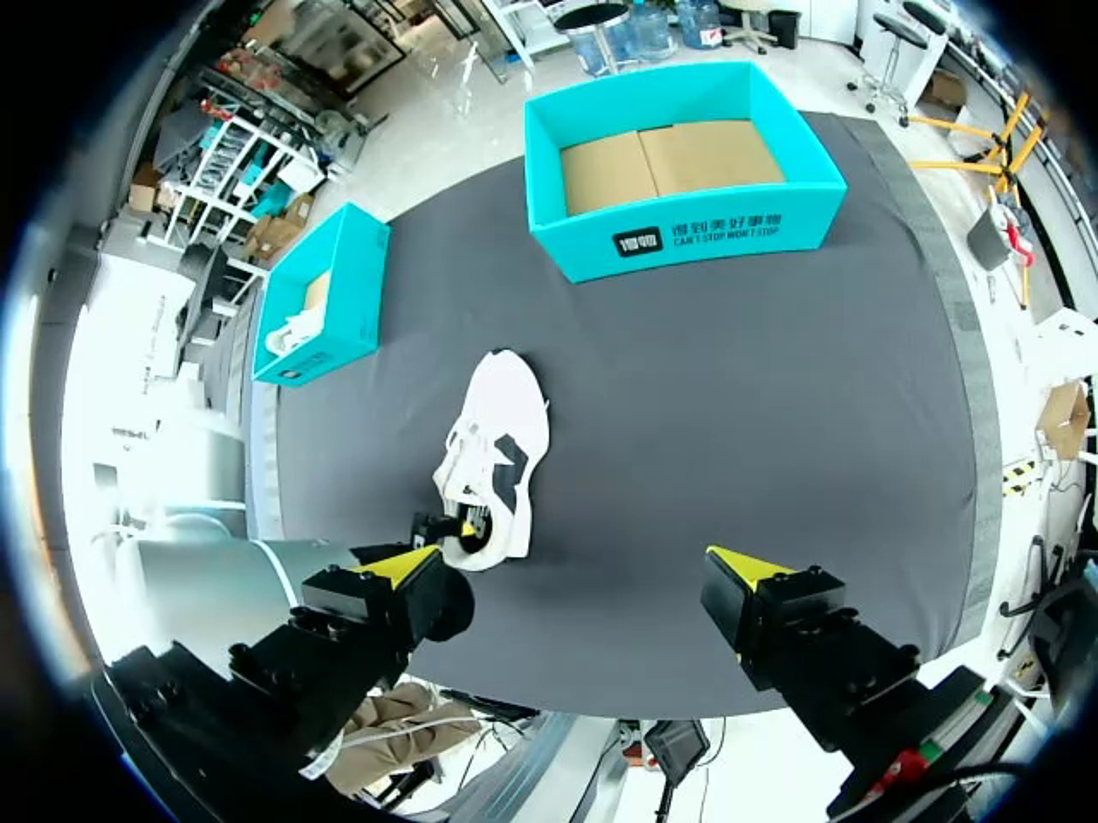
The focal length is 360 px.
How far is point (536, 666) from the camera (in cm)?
46.2
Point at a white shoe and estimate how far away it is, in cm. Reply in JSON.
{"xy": [498, 444], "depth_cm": 43.6}
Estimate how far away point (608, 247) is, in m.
0.403
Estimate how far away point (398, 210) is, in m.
1.779
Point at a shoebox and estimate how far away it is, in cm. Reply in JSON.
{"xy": [669, 163], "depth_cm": 45.0}
